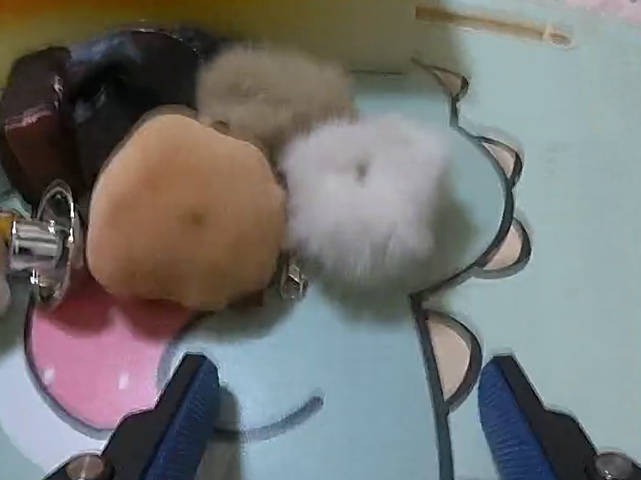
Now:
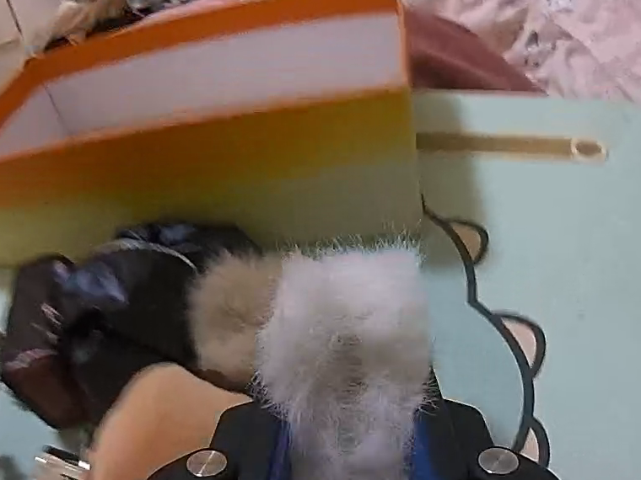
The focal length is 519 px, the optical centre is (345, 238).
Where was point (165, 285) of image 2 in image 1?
[173, 65]
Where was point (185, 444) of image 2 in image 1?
[189, 179]
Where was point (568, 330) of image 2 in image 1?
[544, 159]
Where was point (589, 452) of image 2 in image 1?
[568, 258]
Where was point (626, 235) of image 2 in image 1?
[593, 102]
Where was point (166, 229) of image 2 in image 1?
[175, 27]
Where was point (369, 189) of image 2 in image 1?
[369, 17]
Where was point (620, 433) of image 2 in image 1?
[595, 244]
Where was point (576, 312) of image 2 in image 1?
[550, 148]
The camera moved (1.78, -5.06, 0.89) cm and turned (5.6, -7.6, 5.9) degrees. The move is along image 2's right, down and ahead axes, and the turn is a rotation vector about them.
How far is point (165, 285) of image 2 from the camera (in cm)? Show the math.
In image 1: (173, 65)
Lens distortion: too large to triangulate
Depth by eye: about 15.0 cm
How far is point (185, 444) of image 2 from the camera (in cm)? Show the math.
In image 1: (189, 179)
Lens distortion: too large to triangulate
Depth by eye: about 11.8 cm
